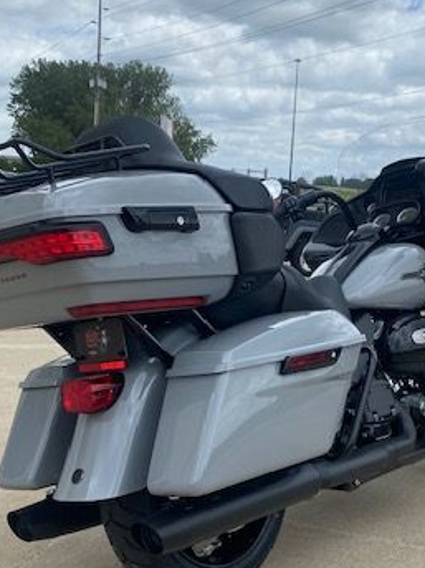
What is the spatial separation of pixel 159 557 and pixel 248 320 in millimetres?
856

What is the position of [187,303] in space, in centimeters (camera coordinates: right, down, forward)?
(-8, 6, 274)

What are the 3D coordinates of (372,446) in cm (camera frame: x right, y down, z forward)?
(64, 65, 343)

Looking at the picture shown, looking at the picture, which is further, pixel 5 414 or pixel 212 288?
pixel 5 414

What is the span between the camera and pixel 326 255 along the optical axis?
4.29 metres

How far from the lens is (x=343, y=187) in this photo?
4747 mm

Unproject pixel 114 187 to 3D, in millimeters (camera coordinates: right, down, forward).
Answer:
(-268, -263, 2489)

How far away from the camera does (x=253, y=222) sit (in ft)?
9.24

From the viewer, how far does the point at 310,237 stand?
4598 millimetres

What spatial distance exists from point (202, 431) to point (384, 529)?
1524mm

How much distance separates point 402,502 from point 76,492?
2023 mm

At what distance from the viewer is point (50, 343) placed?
797 centimetres

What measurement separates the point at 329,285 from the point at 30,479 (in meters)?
1.38

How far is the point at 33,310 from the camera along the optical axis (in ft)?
8.42

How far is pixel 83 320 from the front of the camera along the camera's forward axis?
2648 mm

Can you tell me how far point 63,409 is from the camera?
2981mm

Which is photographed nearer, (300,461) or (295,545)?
(300,461)

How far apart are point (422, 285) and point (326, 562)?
1372mm

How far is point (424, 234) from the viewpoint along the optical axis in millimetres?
4156

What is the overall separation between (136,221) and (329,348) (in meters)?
0.94

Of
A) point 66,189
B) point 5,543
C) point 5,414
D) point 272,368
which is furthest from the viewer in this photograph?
point 5,414

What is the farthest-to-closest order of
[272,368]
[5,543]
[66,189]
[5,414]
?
1. [5,414]
2. [5,543]
3. [272,368]
4. [66,189]

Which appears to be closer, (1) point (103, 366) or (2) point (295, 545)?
(1) point (103, 366)
